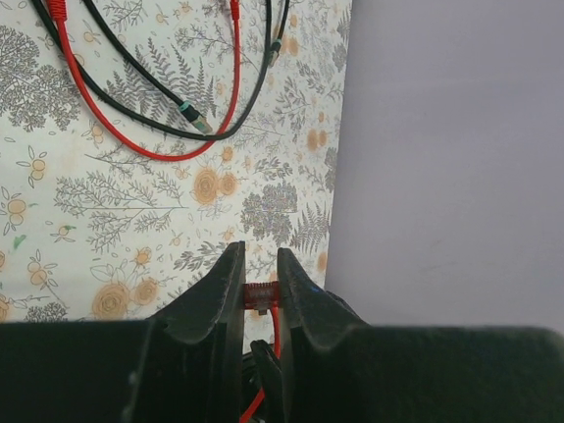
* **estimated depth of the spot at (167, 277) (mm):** 423
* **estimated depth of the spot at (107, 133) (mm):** 346
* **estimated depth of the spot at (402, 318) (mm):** 749
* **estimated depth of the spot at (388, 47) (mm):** 786
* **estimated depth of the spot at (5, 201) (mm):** 279
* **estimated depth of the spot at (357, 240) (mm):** 797
